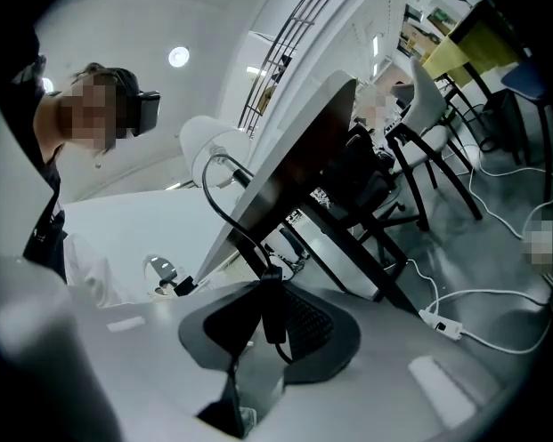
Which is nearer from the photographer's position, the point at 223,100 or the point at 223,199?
the point at 223,199

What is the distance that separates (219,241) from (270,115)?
3.543 metres

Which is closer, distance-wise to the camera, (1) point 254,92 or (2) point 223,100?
(1) point 254,92

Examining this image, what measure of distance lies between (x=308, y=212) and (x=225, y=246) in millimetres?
204

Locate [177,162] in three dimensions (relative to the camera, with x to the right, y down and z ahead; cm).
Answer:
(-390.2, -230.3, 434.6)

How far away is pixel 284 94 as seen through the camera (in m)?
2.287

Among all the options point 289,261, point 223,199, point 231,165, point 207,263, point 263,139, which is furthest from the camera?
point 263,139

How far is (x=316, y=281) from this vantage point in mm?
1364

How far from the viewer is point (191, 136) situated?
293 mm

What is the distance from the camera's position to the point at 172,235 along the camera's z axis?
1740 mm

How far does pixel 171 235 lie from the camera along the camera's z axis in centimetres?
173.5

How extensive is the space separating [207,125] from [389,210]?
1268mm

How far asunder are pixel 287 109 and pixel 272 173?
3444 millimetres

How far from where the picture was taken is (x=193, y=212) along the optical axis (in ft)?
6.685

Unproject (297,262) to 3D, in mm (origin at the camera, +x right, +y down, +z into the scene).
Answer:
(312, 612, 1919)

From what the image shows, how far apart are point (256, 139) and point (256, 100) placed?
108.7 cm

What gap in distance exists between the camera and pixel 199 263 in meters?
1.744

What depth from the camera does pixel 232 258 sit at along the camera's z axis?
5.083 feet

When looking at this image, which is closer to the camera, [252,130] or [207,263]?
[207,263]

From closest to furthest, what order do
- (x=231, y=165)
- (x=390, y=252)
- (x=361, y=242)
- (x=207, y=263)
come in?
(x=207, y=263), (x=231, y=165), (x=390, y=252), (x=361, y=242)

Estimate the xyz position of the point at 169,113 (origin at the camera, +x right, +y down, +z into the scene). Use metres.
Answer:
(-3.211, -3.223, 2.704)

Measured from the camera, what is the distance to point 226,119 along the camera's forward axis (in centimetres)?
383.7

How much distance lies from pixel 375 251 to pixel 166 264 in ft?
7.981
